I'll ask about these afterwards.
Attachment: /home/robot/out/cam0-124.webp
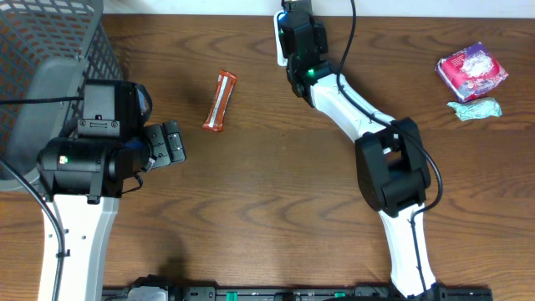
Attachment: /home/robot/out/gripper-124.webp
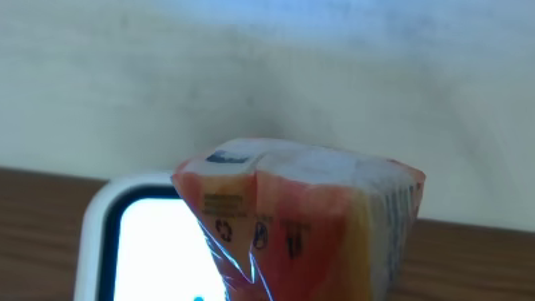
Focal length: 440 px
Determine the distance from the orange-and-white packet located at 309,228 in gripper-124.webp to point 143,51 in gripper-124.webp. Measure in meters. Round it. About 0.17 metres apart.
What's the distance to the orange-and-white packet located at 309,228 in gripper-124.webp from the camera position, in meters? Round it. 0.06 metres, roughly.
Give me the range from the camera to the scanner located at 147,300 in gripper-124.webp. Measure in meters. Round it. Close to 0.16 metres.
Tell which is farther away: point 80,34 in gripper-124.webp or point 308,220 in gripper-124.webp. Looks like point 80,34 in gripper-124.webp.
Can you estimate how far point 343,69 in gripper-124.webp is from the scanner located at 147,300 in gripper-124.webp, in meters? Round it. I get 0.13 metres.
